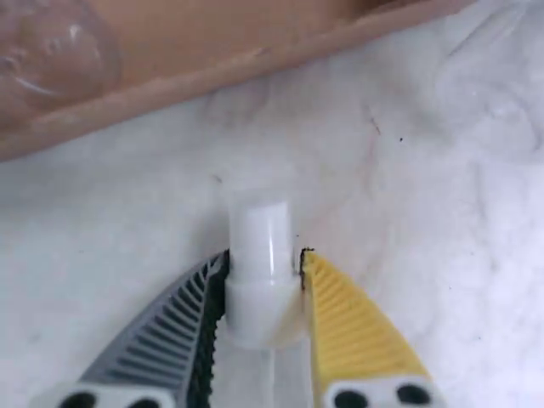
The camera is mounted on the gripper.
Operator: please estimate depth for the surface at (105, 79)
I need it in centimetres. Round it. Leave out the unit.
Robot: 13
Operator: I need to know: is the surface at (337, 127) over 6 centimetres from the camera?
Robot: Yes.
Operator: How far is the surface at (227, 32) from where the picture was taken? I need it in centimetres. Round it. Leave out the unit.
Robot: 13
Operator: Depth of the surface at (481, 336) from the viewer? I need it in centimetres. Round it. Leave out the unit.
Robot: 15
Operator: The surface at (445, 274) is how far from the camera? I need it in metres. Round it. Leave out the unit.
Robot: 0.15
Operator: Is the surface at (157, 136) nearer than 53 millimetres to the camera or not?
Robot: No.
